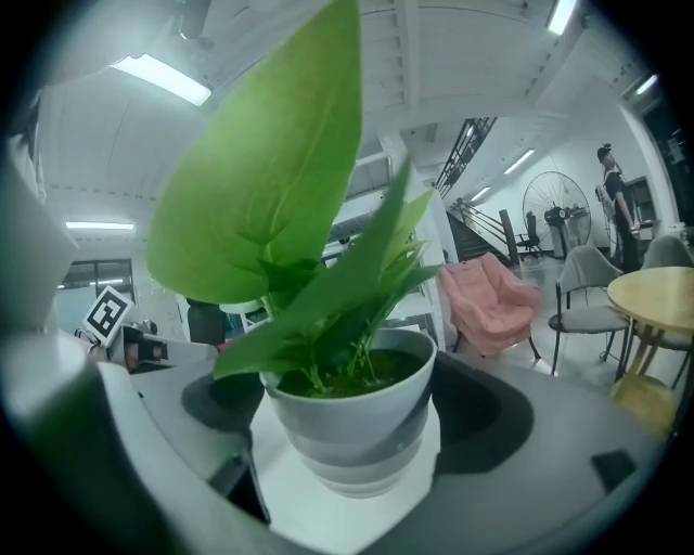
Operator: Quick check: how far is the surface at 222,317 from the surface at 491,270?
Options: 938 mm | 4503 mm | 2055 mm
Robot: 2055 mm
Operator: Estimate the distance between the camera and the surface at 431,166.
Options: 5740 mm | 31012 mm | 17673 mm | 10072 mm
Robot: 5740 mm
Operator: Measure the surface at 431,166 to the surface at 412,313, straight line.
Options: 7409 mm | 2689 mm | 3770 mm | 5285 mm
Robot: 7409 mm
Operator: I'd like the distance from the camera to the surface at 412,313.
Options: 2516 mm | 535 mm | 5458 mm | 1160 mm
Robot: 1160 mm
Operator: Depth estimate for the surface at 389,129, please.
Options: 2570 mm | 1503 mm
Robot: 1503 mm
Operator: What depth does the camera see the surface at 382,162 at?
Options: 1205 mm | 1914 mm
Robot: 1205 mm
